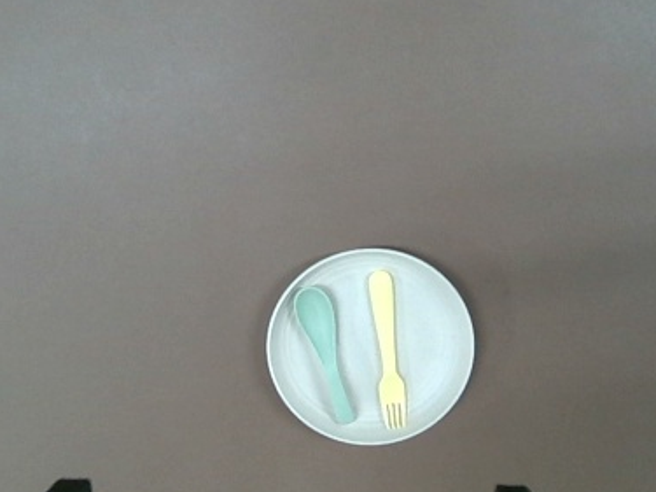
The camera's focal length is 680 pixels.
Would the plate located at column 434, row 342 go between two walls 40 cm apart?
(A) Yes
(B) No
A
What distance is the grey-green spoon from the camera at?
(A) 392.6 cm
(B) 119.2 cm
(C) 216.3 cm
(D) 65.7 cm
D
